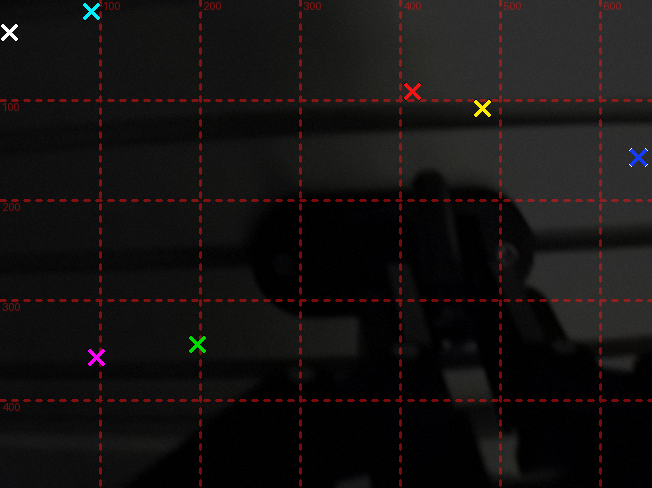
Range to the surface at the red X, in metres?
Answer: approx. 0.272 meters
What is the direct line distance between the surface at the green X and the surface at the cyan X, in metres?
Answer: approx. 0.136 meters
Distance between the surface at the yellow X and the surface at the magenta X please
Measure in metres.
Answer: approx. 0.182 meters
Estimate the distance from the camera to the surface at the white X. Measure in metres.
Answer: approx. 0.263 meters
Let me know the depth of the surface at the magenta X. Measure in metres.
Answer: approx. 0.315 meters
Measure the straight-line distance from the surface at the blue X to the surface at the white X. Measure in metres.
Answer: approx. 0.238 meters
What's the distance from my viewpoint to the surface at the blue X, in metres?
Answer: approx. 0.282 meters
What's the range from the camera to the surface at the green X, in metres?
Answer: approx. 0.312 meters
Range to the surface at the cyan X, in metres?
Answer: approx. 0.263 meters
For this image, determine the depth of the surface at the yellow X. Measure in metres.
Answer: approx. 0.281 meters
